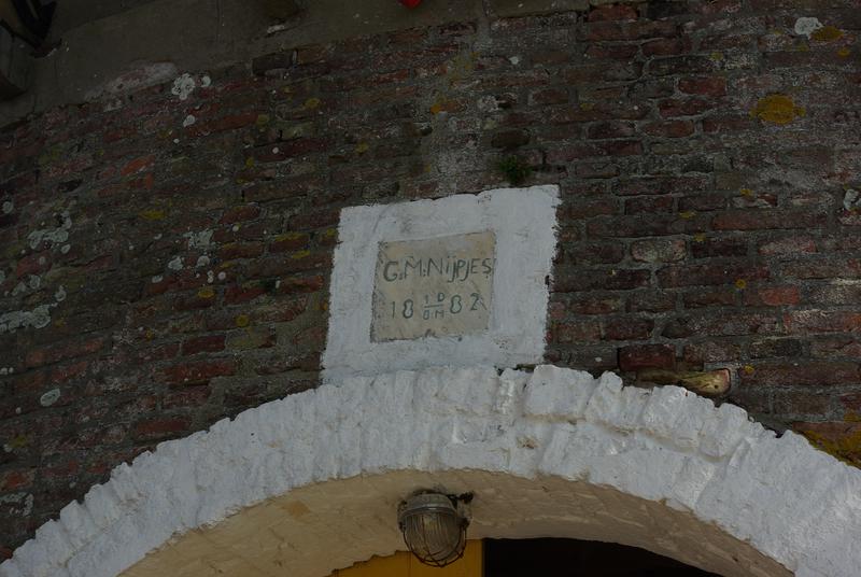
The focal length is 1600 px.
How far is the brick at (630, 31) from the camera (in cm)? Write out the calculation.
Edges: (583, 31), (678, 30)
Physical size ≈ 21.1 cm
Size in the image = √((678 − 583)² + (31 − 30)²) = 95 px
Distance from the camera = focal length × physical size / size in the image = 1600 × 21.1 / 95 = 355.4 cm
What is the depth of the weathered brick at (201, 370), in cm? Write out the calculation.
Edges: (166, 378), (236, 368)
Physical size ≈ 14.2 cm
Size in the image = √((236 − 166)² + (378 − 368)²) = 71 px
Distance from the camera = focal length × physical size / size in the image = 1600 × 14.2 / 71 = 320.0 cm
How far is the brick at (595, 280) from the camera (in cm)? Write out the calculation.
Edges: (553, 281), (651, 278)
Physical size ≈ 19.0 cm
Size in the image = √((651 − 553)² + (281 − 278)²) = 98 px
Distance from the camera = focal length × physical size / size in the image = 1600 × 19.0 / 98 = 310.2 cm
